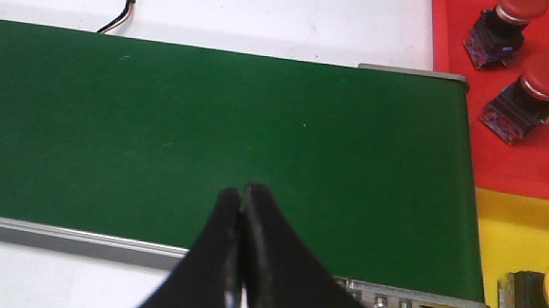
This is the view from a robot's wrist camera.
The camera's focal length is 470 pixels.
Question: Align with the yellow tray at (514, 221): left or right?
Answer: Right

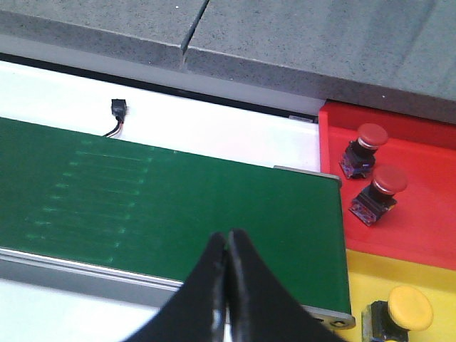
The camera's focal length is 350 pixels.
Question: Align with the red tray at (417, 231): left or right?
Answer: Right

